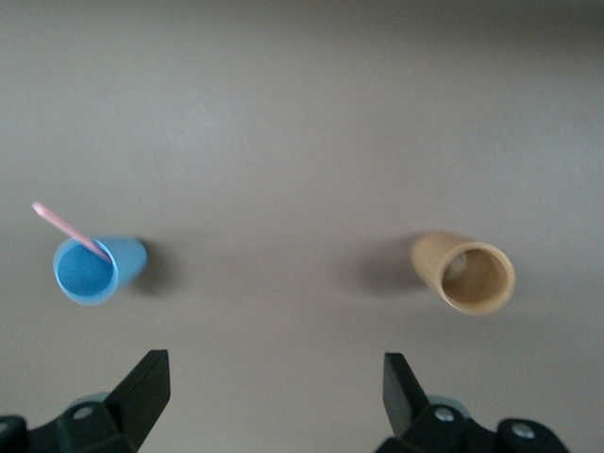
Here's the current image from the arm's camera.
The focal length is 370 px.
The camera is separated from the spot at (532, 411) by 542 mm.
The spot at (75, 81) and the spot at (26, 133) sit about 107 mm from each other.
From where the picture was taken, the spot at (272, 421) is about 566 mm away.
In this image, the depth of the spot at (322, 408) is roughly 559 mm.
